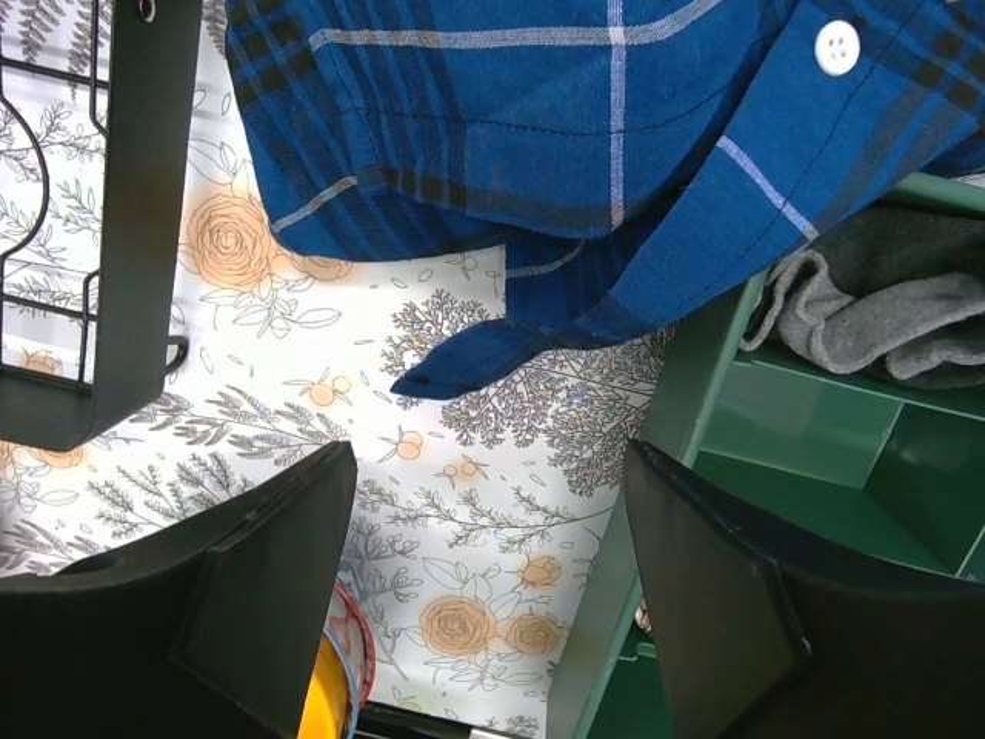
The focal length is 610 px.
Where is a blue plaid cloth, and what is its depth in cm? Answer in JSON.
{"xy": [648, 150], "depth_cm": 13.5}
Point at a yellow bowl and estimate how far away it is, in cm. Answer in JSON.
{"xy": [327, 704], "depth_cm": 21.8}
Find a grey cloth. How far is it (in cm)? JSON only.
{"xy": [884, 296], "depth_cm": 19.9}
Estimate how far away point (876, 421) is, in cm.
26.8
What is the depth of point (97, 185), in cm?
25.6
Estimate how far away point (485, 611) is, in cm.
31.4
